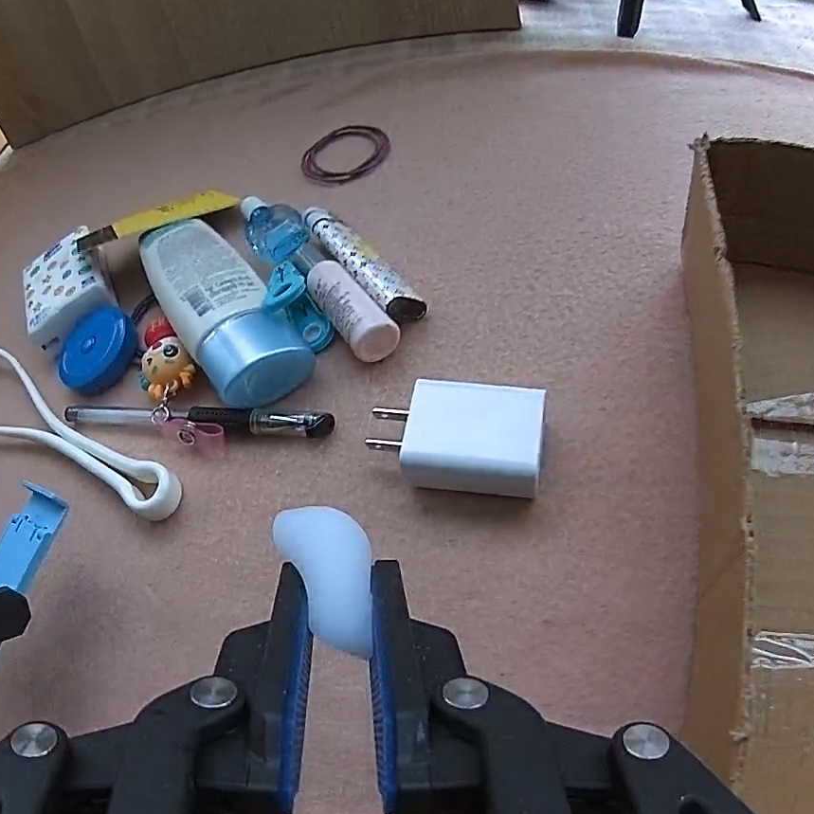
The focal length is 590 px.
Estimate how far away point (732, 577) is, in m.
0.115
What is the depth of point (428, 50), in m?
0.361
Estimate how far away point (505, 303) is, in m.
0.235
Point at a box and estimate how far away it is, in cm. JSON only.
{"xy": [63, 281], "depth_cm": 30.1}
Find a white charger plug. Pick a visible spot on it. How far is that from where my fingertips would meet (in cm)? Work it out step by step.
Where the fingertips would meet: pixel (342, 589), depth ~ 12.9 cm
White charger plug: pixel (469, 435), depth ~ 18.8 cm
Forward = object depth - fingertip depth = 18.8 - 12.9 = 5.9 cm
Right of the fingertips ~ 4.2 cm
Down from the fingertips ~ -3.4 cm
Total distance = sqrt(forward**2 + right**2 + down**2) = sqrt(5.9**2 + 4.2**2 + (-3.4)**2) = 8.0 cm
